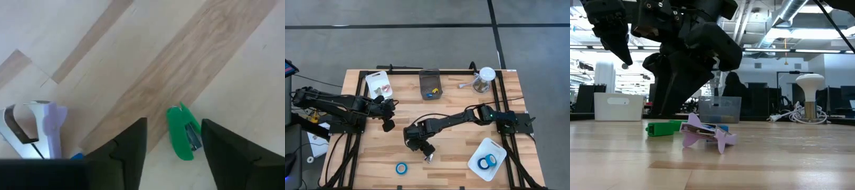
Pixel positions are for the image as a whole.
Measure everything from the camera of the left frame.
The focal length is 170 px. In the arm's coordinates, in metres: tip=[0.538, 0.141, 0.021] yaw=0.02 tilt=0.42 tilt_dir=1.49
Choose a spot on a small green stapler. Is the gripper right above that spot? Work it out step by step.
Small green stapler: pixel (182, 132)
Where the gripper would land: (170, 121)
Offset right in the image ~ 0.010 m
Offset up in the image ~ -0.008 m
Image right, in the arm's axes = (cos(yaw), sin(yaw)) = (cos(0.02), sin(0.02)) = (1.000, 0.020)
Image up, in the arm's axes = (-sin(yaw), cos(yaw)) = (-0.020, 1.000)
Move = offset right * image right + offset up * image up = 0.010 * (1.000, 0.020) + (-0.008) * (-0.020, 1.000) = (0.010, -0.008) m
New position = tip + move = (0.538, 0.141) + (0.010, -0.008) = (0.548, 0.133) m
Length of the move = sqrt(0.010**2 + (-0.008)**2) = 0.013 m
Lined up (within 0.02 m)? 0.013 < 0.02, so yes
